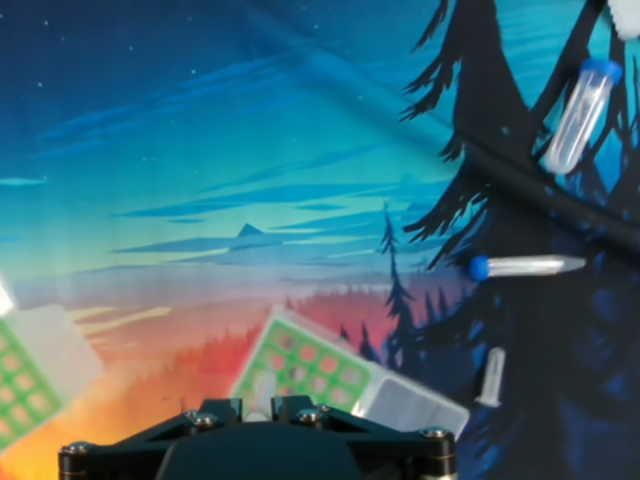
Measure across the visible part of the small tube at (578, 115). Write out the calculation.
True span ≈ 2.8 cm
Opposite edges: (566, 109), (594, 123)
Span in pixels = √((594 − 566)² + (123 − 109)²) = 31 px
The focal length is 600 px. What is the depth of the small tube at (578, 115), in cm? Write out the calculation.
Distance = focal length × true span / span in pixels = 600 × 2.8 / 31 = 54.2 cm
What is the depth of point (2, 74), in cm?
58.0
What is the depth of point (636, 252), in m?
0.57
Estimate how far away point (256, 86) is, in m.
0.58
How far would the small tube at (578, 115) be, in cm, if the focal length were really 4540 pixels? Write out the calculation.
Distance = focal length × true span / span in pixels = 4540 × 2.8 / 31 = 410.1 cm
